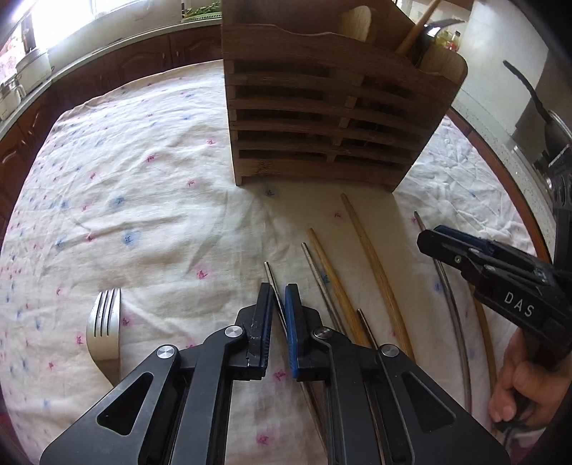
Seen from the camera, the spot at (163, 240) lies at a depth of one hundred thirty-five millimetres.
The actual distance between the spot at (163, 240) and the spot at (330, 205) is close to one hundred twenty-two millimetres.
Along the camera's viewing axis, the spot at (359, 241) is one hundred forty-eight millimetres out.
